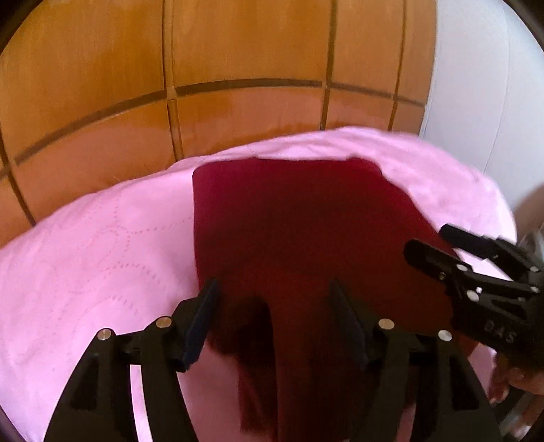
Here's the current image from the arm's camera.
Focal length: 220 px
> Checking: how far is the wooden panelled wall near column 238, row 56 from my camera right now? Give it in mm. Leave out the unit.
331
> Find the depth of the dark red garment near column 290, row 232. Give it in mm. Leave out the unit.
156
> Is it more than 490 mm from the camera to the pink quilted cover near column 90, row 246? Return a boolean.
false
